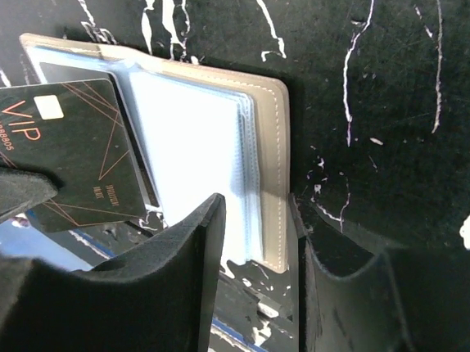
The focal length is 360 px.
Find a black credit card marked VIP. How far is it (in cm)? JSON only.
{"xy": [73, 147], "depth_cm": 16.8}
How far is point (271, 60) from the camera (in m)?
0.127
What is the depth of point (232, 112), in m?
0.134
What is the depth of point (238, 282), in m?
0.231
